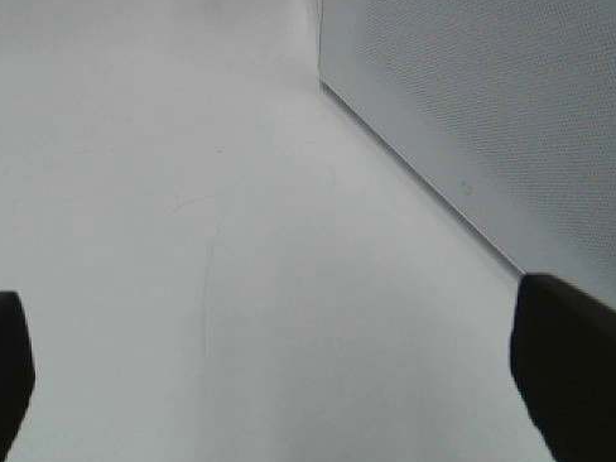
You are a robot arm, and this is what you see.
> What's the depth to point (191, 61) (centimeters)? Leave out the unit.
56.1
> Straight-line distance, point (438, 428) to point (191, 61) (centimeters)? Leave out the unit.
37.6
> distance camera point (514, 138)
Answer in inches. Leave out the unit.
14.3
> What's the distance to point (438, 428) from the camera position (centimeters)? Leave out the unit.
36.6
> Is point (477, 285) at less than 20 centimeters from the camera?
No.
